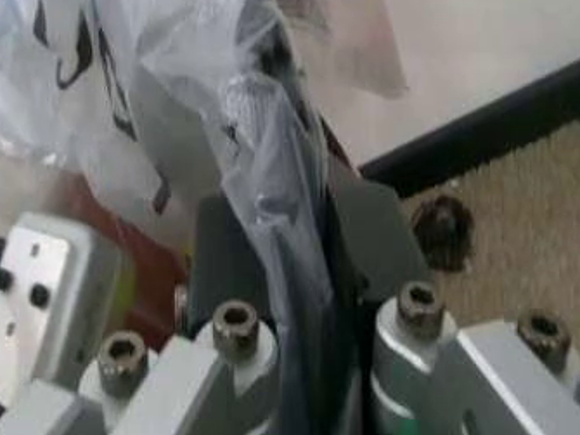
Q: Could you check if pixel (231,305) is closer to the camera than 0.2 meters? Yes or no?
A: Yes.
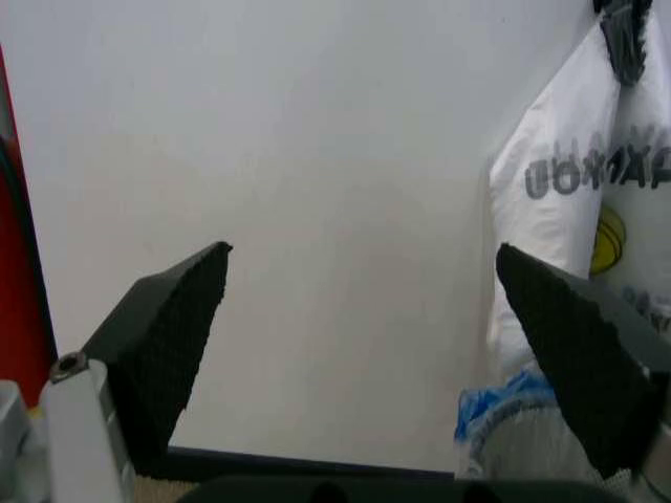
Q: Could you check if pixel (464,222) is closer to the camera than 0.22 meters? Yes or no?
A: No.
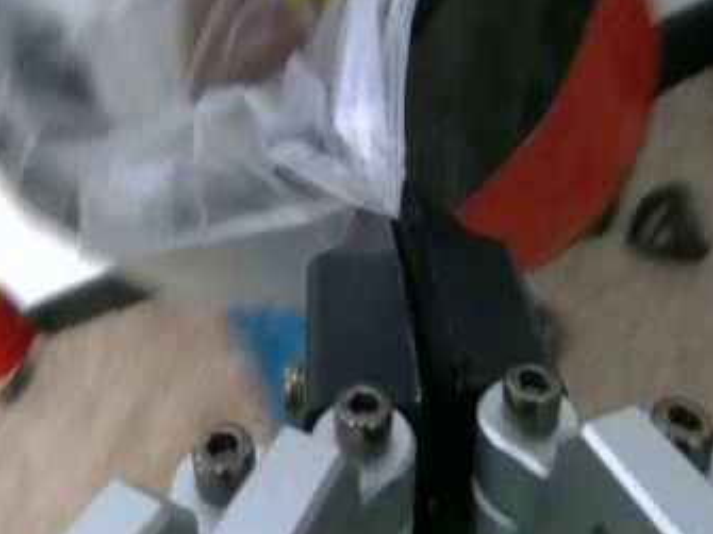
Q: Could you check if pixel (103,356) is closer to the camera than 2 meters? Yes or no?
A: Yes.
